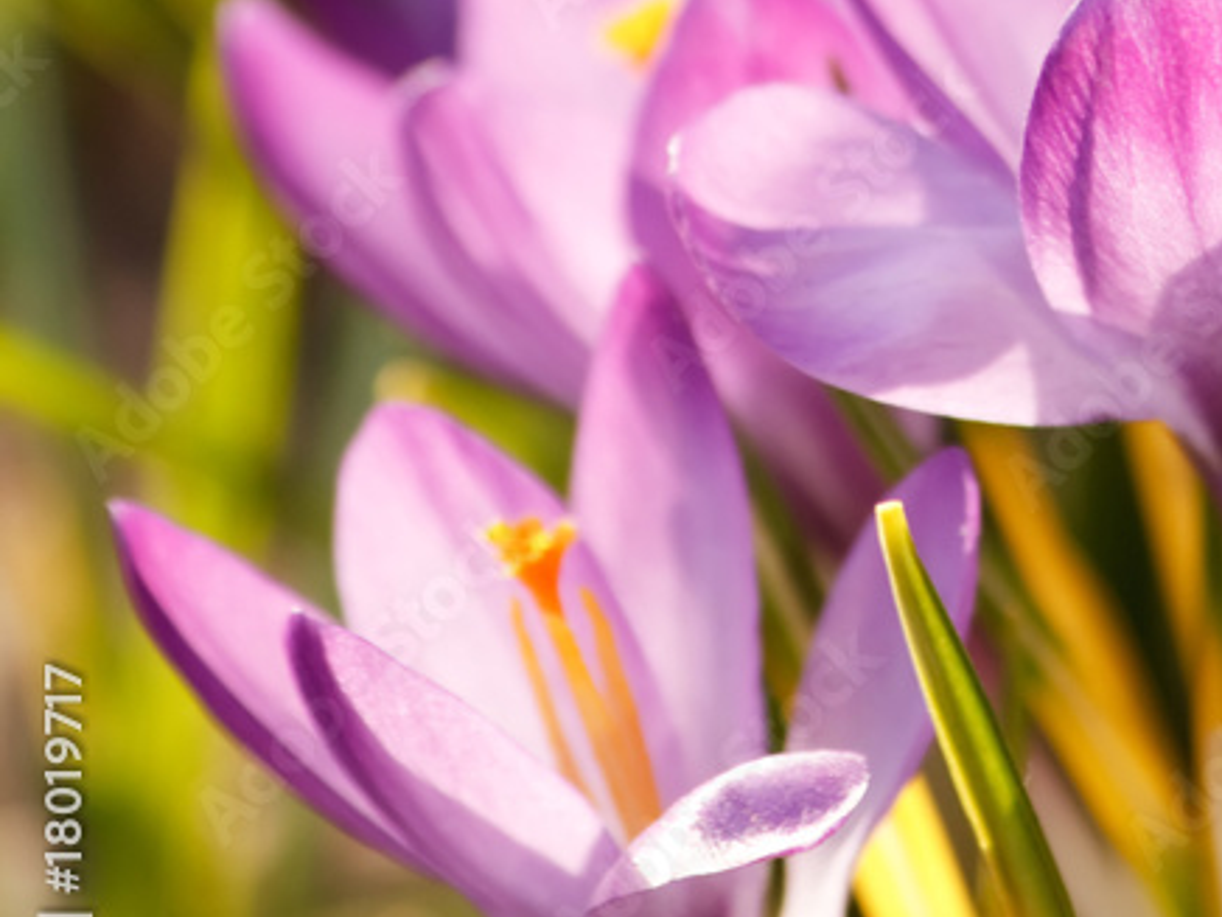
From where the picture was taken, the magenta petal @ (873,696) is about 232 mm away.
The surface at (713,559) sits 235 mm from the camera.
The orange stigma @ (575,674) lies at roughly 233 mm from the camera.
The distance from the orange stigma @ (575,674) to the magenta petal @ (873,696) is 17 mm.
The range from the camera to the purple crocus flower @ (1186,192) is 221 mm.
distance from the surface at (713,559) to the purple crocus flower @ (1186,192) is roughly 37 mm
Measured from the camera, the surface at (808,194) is 229 mm away.
